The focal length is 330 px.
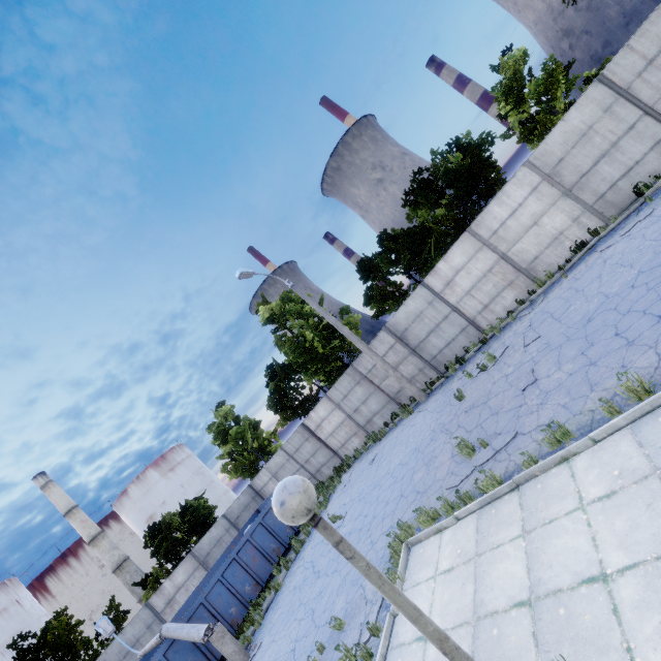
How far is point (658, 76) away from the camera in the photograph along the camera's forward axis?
10.2m

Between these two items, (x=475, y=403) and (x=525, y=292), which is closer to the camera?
(x=475, y=403)

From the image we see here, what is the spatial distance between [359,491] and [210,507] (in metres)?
16.9

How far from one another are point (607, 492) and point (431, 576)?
3.50 meters

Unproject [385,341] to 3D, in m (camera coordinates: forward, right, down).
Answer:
(16.61, 2.78, 0.54)

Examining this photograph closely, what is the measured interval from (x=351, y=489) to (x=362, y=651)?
9430mm

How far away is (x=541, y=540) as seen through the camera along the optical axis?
4.71 metres

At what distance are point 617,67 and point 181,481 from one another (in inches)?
2383

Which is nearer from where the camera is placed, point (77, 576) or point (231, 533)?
point (231, 533)

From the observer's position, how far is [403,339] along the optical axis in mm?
16422

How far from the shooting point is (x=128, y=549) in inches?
2781

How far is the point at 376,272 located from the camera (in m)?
19.0

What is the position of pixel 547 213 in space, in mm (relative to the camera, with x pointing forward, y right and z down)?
(12445, 8187, -4414)

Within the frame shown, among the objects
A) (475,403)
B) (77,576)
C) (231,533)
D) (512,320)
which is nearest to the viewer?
(475,403)

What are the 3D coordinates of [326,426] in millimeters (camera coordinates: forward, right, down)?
(20250, -221, 5854)

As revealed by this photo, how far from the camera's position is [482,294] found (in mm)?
14273

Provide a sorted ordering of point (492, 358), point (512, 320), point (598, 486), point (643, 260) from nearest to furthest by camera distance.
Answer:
point (598, 486), point (643, 260), point (492, 358), point (512, 320)

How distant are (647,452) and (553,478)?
4.67 feet

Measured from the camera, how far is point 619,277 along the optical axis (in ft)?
27.6

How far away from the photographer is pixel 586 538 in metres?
4.18

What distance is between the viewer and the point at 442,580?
581 centimetres

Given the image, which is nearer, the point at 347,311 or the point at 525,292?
the point at 525,292

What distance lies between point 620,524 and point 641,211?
10681mm
